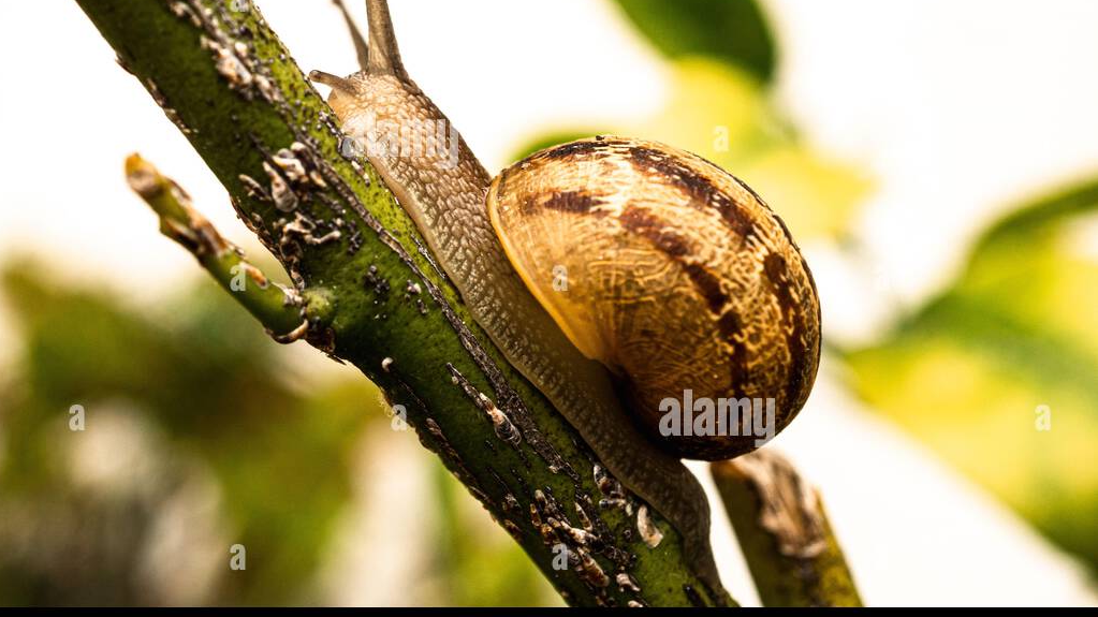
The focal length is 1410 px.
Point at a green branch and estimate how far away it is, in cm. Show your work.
Pixel: (785, 532)
Edges: (736, 457), (829, 605)
Apparent span = sqrt((829 - 736)^2 + (605 - 457)^2) = 175 px
Physical span ≈ 1.4 cm
Distance from the camera = focal length * physical span / apparent span = 1410 * 1.4 / 175 = 11.3 cm
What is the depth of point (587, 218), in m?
0.11
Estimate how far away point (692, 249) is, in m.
0.11
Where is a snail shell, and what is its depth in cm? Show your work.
Pixel: (665, 281)
Edges: (526, 159), (803, 401)
Apparent span = sqrt((803 - 526)^2 + (401 - 159)^2) = 368 px
Physical span ≈ 2.9 cm
Distance from the camera = focal length * physical span / apparent span = 1410 * 2.9 / 368 = 11.1 cm
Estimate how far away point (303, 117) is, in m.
0.09
